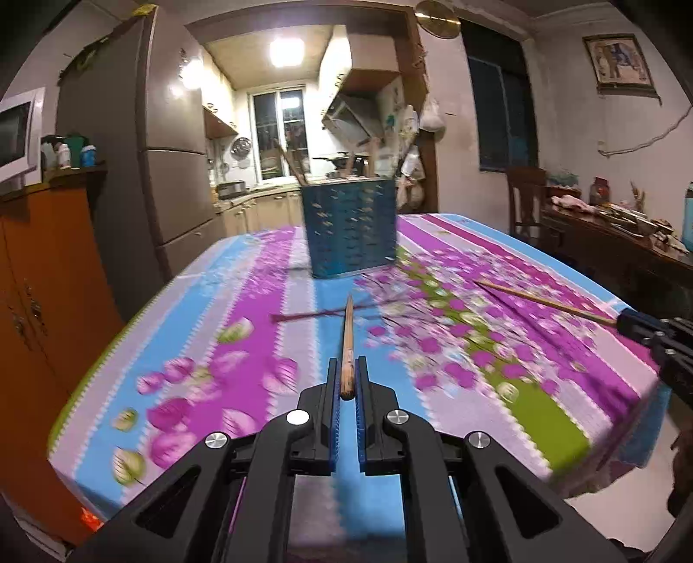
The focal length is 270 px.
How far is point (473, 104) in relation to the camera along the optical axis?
1306 mm

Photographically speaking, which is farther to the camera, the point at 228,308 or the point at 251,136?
the point at 251,136

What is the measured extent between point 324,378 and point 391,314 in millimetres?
115

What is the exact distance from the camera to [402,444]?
0.233 ft

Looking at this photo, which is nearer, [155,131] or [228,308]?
[228,308]

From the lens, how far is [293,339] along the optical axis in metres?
0.27

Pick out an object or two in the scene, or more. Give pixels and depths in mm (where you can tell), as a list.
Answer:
- bench [243, 346]: 264 mm
- chopstick [347, 341]
- blue holder [350, 229]: 373 mm

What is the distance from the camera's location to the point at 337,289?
36.7 centimetres

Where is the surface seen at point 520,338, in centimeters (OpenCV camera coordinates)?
(17.7, 4.5, 22.6)

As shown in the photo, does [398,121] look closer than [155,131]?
No

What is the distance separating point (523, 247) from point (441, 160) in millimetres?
1226

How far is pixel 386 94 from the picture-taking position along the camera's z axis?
177.1 centimetres

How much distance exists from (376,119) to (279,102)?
69.24 inches

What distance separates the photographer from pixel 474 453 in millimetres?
60

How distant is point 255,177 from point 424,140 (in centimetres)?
250.6

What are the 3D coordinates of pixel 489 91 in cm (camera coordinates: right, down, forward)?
(106.8, -151.3, 132.8)

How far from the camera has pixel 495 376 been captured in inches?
7.49

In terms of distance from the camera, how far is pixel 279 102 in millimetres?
2871
